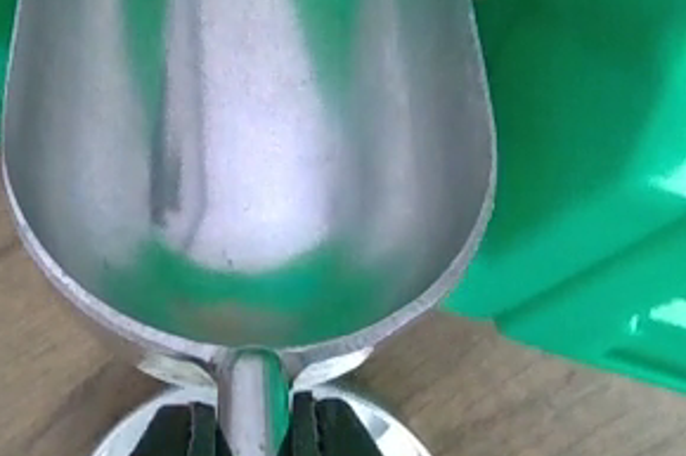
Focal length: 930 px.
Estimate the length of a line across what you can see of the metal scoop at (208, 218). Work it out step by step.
Actual span ~ 5.1 cm
Edges: (17, 218), (486, 218)
Span in the image = 486 - 17 = 469 px
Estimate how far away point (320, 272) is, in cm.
10.4
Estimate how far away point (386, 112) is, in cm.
11.5
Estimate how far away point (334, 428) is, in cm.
8.3
